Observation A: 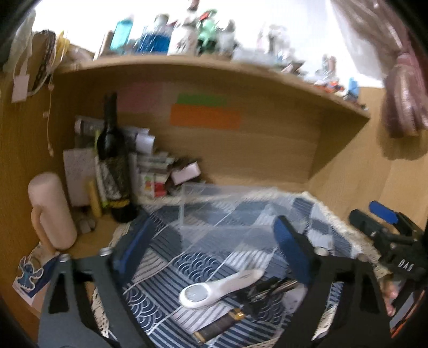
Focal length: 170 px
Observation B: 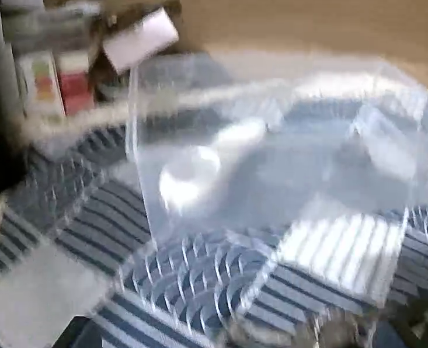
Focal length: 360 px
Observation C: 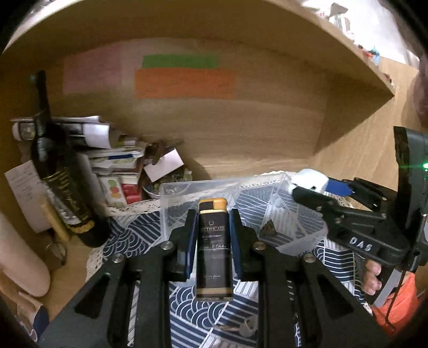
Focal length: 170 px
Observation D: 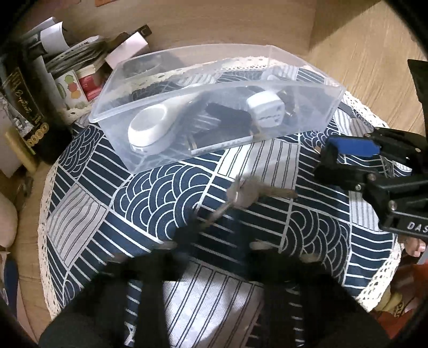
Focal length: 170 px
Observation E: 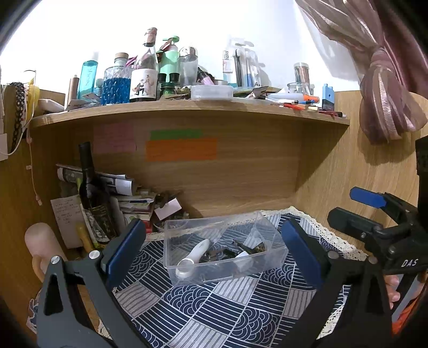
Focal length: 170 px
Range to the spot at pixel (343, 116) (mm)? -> About 308 millimetres.
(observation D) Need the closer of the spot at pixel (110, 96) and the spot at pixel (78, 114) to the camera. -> The spot at pixel (110, 96) is nearer the lens.
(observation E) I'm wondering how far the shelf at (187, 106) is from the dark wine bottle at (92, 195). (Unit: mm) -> They're about 254 millimetres apart.
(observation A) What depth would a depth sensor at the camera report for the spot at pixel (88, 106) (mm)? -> The camera is 358 millimetres from the spot at pixel (88, 106).
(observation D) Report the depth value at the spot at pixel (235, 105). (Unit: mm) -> Roughly 118 millimetres.
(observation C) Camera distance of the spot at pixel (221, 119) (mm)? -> The depth is 351 millimetres.
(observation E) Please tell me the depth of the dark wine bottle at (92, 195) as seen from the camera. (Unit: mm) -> Approximately 265 millimetres.
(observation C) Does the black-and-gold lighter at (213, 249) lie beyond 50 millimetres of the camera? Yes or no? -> Yes
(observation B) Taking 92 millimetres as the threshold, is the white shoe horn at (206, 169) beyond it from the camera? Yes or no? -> Yes
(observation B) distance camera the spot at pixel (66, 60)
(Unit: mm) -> The depth is 298 millimetres.
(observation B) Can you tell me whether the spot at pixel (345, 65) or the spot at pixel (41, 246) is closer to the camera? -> Closer: the spot at pixel (41, 246)
